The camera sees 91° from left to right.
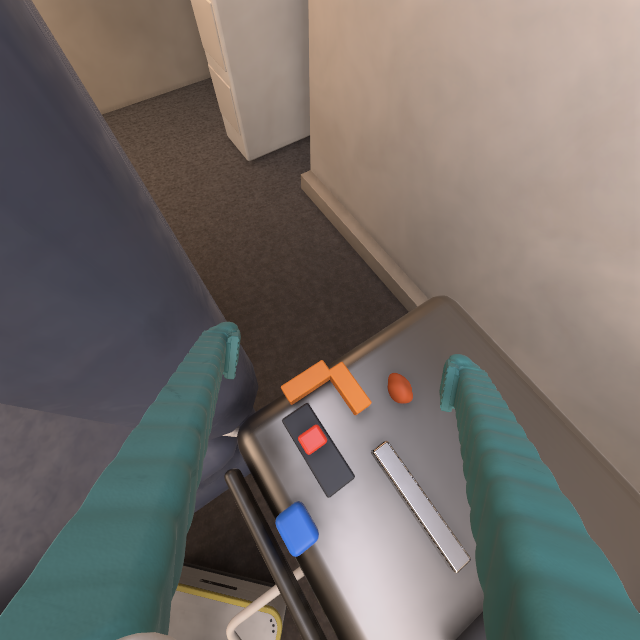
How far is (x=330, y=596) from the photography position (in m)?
0.418

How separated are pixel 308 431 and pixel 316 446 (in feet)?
0.077

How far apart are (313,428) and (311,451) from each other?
3.1 cm

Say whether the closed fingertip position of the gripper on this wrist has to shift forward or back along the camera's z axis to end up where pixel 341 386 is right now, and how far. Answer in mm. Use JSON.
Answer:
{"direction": "forward", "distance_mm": 185}

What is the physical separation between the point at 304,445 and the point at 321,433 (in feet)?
0.096

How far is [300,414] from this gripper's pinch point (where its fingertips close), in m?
0.221

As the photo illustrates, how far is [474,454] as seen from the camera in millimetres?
133

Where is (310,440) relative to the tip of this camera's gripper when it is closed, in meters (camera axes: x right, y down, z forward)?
(-0.032, 0.133, 0.148)

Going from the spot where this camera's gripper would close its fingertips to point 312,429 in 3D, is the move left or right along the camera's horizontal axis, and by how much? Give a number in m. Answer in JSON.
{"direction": "left", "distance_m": 0.029}

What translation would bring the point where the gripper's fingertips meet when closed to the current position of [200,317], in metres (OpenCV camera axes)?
(-0.155, -0.043, 0.056)

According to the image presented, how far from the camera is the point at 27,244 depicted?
6.10 inches

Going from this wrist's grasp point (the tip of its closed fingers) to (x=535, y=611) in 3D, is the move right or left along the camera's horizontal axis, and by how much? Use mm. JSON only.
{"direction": "right", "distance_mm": 23}

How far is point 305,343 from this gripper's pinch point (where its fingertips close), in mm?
1434

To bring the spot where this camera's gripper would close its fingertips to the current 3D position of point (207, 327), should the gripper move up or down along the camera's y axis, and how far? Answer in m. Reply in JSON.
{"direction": "up", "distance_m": 0.031}

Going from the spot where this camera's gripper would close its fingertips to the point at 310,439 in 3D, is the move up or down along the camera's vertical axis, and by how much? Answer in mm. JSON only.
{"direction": "down", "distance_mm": 132}

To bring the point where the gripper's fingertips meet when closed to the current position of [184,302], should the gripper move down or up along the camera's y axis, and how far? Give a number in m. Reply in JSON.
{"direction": "up", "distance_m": 0.058}

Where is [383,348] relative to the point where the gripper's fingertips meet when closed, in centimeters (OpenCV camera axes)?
(9.6, 1.1, 26.0)

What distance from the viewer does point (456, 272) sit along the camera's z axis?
1.426 metres

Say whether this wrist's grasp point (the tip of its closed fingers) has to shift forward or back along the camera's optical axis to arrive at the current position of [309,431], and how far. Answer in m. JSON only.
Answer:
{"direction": "forward", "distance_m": 0.153}

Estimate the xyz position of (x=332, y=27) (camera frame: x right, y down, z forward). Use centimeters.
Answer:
(5.2, -122.3, 130.2)
